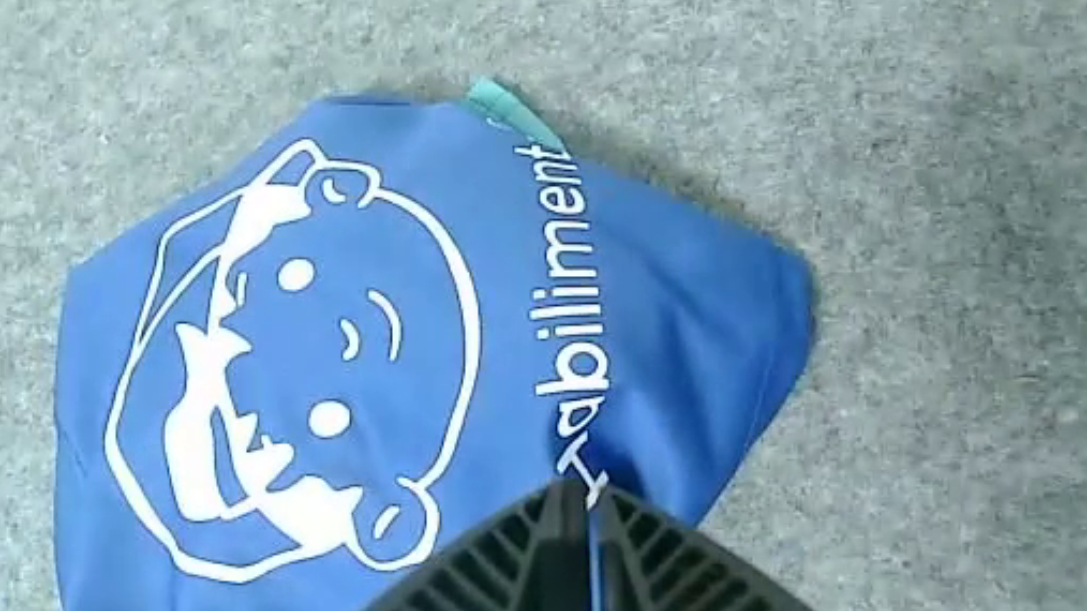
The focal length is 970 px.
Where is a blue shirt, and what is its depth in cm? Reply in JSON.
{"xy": [391, 363], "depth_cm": 26.9}
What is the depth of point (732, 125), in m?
0.330
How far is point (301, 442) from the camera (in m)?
0.276
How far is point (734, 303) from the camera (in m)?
0.286
